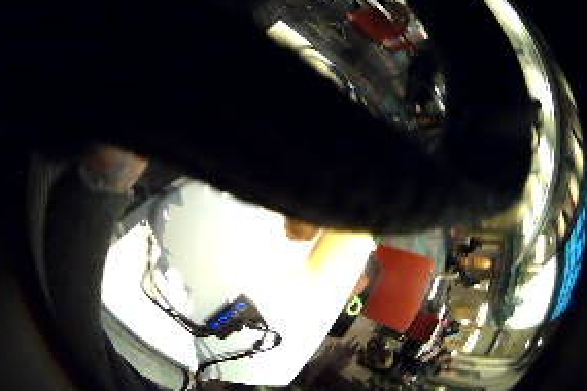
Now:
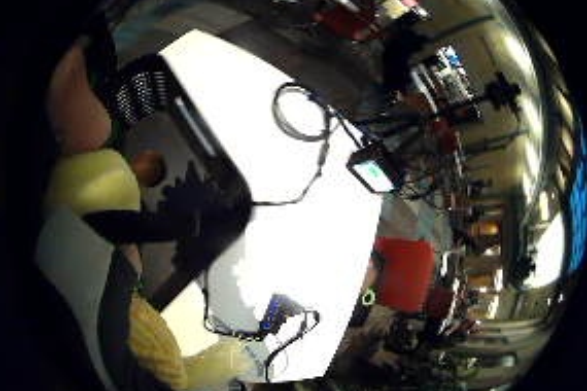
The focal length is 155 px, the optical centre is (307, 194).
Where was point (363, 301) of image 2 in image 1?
[348, 310]
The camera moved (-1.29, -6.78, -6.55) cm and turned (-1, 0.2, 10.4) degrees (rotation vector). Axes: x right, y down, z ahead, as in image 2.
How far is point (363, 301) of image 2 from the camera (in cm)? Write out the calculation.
Same point in image 1: (348, 310)
Lens distortion: too large to triangulate
Depth by eye ≈ 63.9 cm
